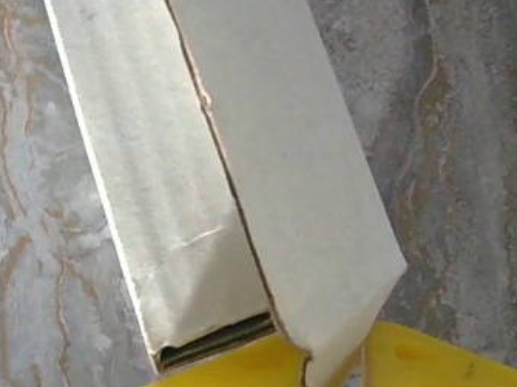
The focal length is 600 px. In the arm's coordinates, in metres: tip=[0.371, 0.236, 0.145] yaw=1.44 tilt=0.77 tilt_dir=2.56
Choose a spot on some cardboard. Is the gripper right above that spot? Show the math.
Cardboard: pixel (198, 57)
Where the gripper would land: (339, 355)
Gap right in the image ≈ -0.026 m
Gap up in the image ≈ 0.041 m
Image right, in the arm's axes = (cos(yaw), sin(yaw)) = (cos(1.44), sin(1.44)) = (0.130, 0.991)
Image up, in the arm's axes = (-sin(yaw), cos(yaw)) = (-0.991, 0.130)
Move = gap right × image right + gap up × image up = -0.026 × (0.130, 0.991) + 0.041 × (-0.991, 0.130) = (-0.044, -0.020) m
Goal = tip + move = (0.371, 0.236) + (-0.044, -0.020) = (0.327, 0.216) m
Length of the move = √((-0.044)² + (-0.020)²) = 0.048 m
Lined up (within 0.02 m)? 0.048 ≥ 0.02, so no
